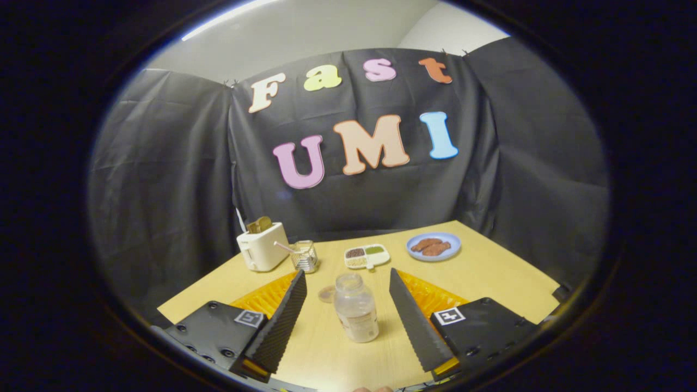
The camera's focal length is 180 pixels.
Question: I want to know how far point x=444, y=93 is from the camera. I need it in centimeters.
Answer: 75.0 cm.

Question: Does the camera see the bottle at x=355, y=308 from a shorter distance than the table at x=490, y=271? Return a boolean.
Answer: True

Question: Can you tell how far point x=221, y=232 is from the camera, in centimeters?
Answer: 85.3 cm.

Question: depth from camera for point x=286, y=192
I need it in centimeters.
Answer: 97.7 cm.

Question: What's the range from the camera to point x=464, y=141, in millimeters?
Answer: 769 mm.

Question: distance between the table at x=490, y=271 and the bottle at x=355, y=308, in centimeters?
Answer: 39.6 cm.

